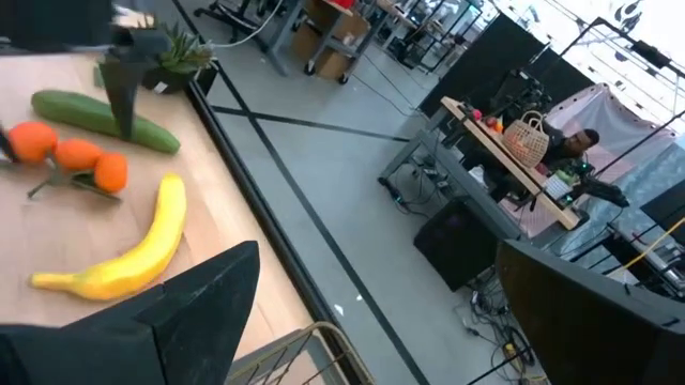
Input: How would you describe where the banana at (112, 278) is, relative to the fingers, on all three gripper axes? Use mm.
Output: 221 mm to the left / 125 mm down / 168 mm forward
